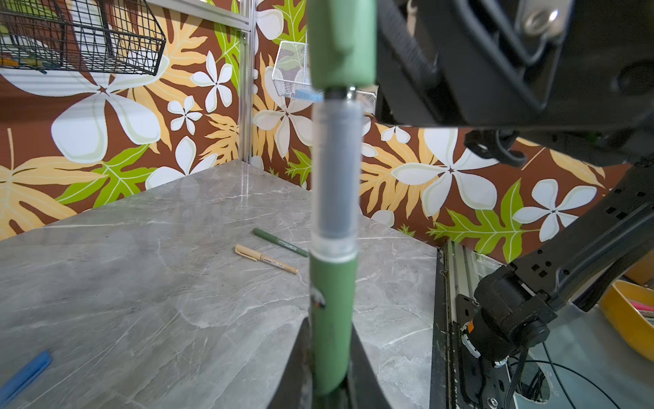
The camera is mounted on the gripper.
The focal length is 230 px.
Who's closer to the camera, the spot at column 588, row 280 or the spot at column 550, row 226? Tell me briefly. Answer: The spot at column 588, row 280 is closest.
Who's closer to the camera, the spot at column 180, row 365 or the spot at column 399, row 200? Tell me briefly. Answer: The spot at column 180, row 365 is closest.
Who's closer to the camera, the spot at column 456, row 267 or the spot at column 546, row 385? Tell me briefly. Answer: The spot at column 546, row 385 is closest.
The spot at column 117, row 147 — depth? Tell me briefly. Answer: It's about 19.4 inches away.
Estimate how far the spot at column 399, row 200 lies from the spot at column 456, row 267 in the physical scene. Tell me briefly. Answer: Best guess: 8.6 inches.
